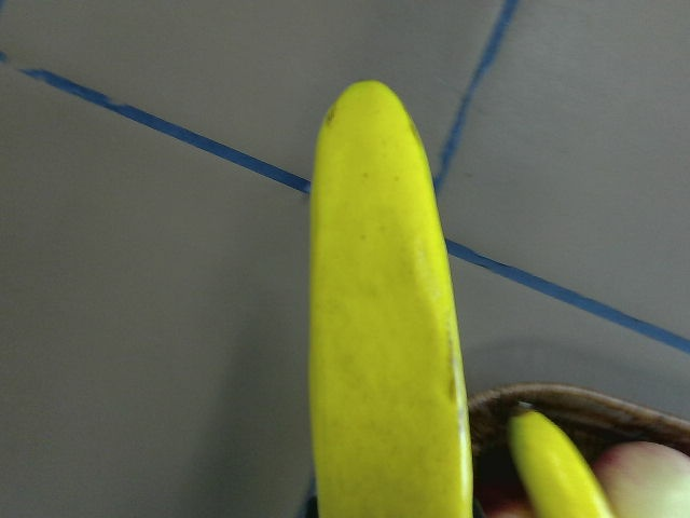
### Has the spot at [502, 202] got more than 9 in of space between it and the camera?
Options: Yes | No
Yes

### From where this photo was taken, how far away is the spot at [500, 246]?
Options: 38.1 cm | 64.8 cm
38.1 cm

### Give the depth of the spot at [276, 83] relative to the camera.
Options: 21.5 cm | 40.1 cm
40.1 cm

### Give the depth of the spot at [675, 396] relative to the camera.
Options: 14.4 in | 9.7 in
14.4 in

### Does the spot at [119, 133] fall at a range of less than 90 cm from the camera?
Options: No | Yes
Yes

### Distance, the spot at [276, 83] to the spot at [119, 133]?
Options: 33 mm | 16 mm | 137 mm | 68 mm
137 mm

